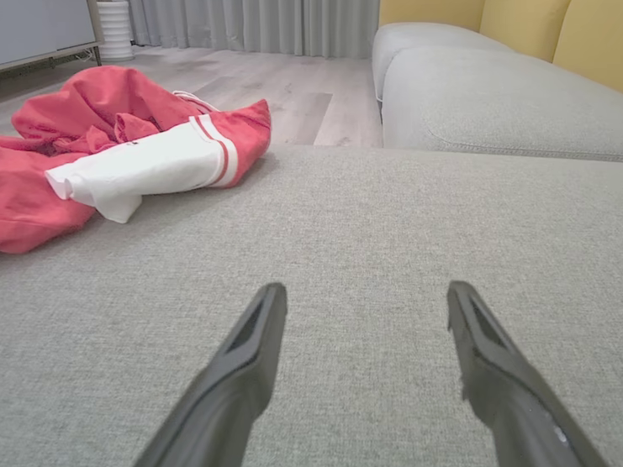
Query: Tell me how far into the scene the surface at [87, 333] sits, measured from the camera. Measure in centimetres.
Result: 21.3 cm
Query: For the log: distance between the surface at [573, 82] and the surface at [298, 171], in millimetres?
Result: 903 mm
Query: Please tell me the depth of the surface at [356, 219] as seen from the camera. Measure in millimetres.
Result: 292 mm
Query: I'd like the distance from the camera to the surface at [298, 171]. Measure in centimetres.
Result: 37.6 cm
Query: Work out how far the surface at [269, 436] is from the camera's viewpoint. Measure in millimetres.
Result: 163 mm
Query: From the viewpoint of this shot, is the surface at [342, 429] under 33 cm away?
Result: yes
